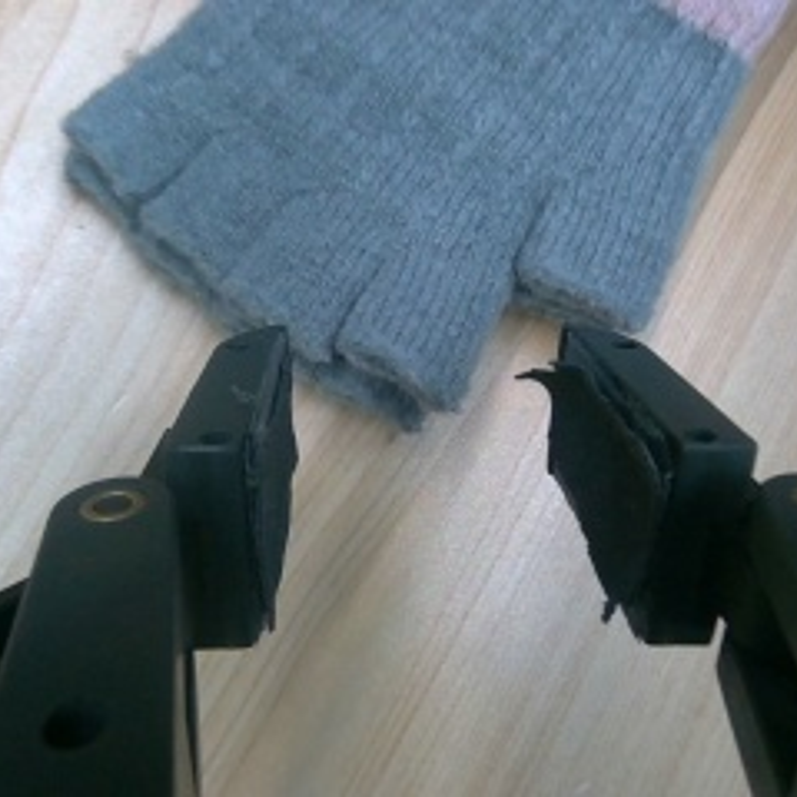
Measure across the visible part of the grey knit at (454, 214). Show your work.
Actual size ≈ 12.1 cm
Endpoints: (114, 214), (682, 214)
Apparent size = 682 − 114 = 568 px
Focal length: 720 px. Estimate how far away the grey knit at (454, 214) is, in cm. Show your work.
Distance = focal length × actual size ÷ apparent size = 720 × 12.1 ÷ 568 = 15.3 cm
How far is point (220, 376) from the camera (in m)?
0.094
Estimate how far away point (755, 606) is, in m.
0.074
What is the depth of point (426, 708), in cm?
14.2
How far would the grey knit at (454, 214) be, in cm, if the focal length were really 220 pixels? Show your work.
Distance = focal length × actual size ÷ apparent size = 220 × 12.1 ÷ 568 = 4.7 cm
